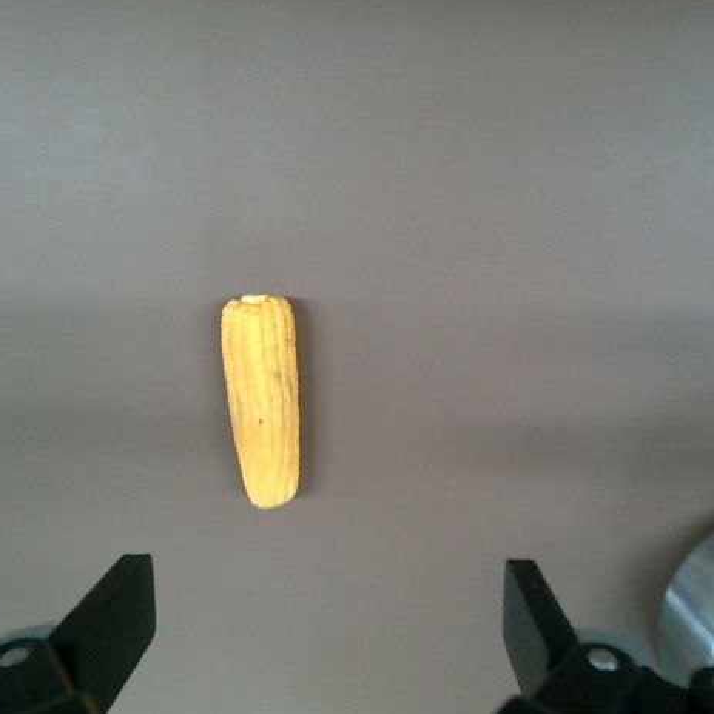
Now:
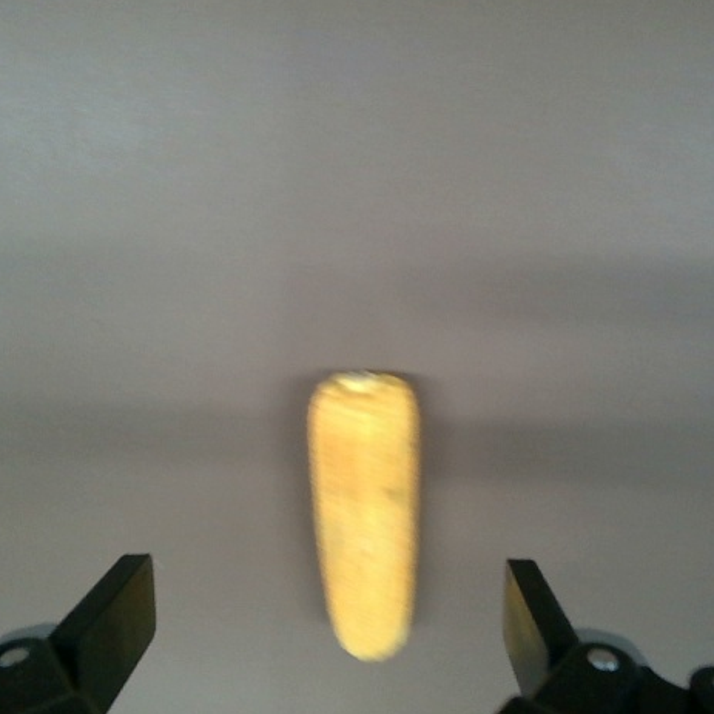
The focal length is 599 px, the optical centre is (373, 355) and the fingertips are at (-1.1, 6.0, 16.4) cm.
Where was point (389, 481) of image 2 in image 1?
[273, 366]
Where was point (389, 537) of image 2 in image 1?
[276, 409]
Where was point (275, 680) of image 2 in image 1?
[208, 538]
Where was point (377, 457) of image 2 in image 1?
[263, 348]
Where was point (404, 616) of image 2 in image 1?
[291, 472]
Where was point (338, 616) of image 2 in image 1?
[245, 472]
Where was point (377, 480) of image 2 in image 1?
[264, 365]
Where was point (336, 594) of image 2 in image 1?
[243, 454]
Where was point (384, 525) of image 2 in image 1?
[271, 399]
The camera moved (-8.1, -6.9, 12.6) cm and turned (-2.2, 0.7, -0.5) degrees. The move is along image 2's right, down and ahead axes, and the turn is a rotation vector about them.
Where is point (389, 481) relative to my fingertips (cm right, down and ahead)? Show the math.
Same point in image 1: (273, 366)
Lens distortion: small
Corrected for the turn = (273, 366) rotated by (2.2, -0.7, 0.5) degrees = (265, 342)
Parallax in y = 342 - 481 = -139 px
Pixels from centre = 342 - 355 = -13 px
Depth = (focal length × move down - pixels from centre × move ahead) / parallax = (599 × (-6.9) - (-13) × 12.6) / (-139) = (-4133.1 - (-163.8)) / (-139) = -3969.3 / (-139) = 28.6 cm
Right of the camera = (x - centre x) × depth / focal length = (389 - 373) × 28.6 / 599 = 0.8 cm
Down from the camera = (y - centre y) × depth / focal length = (481 - 355) × 28.6 / 599 = 6.0 cm
From the fingertips = (right, down, depth) - fingertips = (0.8, 6.0, 28.6) - (-1.1, 6.0, 16.4) = (1.9, 0.0, 12.2) cm
Between the fingers? no
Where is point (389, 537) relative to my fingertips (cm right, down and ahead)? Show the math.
Same point in image 1: (276, 409)
Lens distortion: small
Corrected for the turn = (276, 409) rotated by (2.2, -0.7, 0.5) degrees = (268, 385)
Parallax in y = 385 - 537 = -152 px
Pixels from centre = 385 - 355 = 30 px
Depth = (focal length × move down - pixels from centre × move ahead) / parallax = (599 × (-6.9) - 30 × 12.6) / (-152) = (-4133.1 - 378) / (-152) = -4511.1 / (-152) = 29.7 cm
Right of the camera = (x - centre x) × depth / focal length = (389 - 373) × 29.7 / 599 = 0.8 cm
Down from the camera = (y - centre y) × depth / focal length = (537 - 355) × 29.7 / 599 = 9.0 cm
From the fingertips = (right, down, depth) - fingertips = (0.8, 9.0, 29.7) - (-1.1, 6.0, 16.4) = (1.9, 3.0, 13.3) cm
Between the fingers? no
